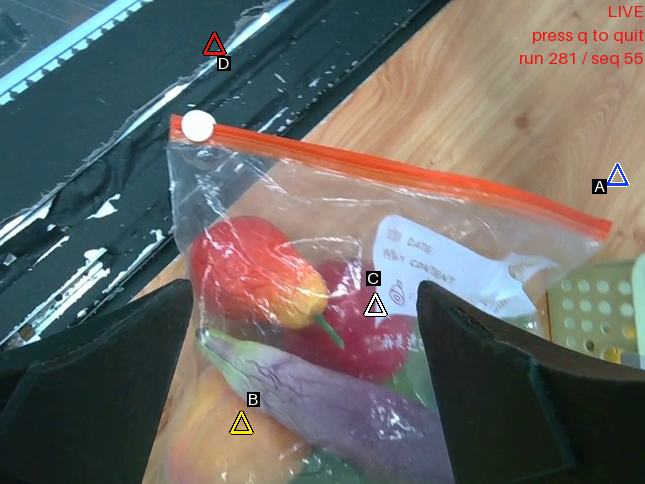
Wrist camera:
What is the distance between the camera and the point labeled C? 0.18 m
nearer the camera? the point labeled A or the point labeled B the point labeled B
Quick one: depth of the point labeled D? 0.26 m
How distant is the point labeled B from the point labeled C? 0.08 m
